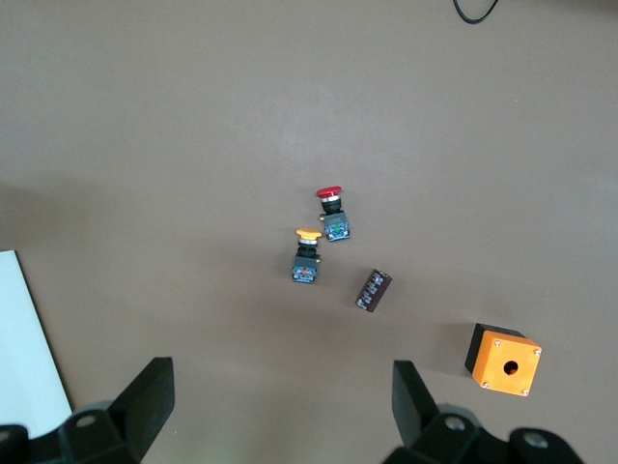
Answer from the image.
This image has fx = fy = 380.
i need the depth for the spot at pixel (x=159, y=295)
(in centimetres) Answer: Roughly 60.7 centimetres
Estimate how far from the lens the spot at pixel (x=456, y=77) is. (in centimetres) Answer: Roughly 55.1 centimetres
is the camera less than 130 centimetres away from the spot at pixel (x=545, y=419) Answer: Yes
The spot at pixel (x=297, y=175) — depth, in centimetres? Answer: Roughly 57.6 centimetres
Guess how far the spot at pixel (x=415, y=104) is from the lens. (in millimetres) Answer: Roughly 557 millimetres
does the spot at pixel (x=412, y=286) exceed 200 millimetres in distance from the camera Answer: Yes
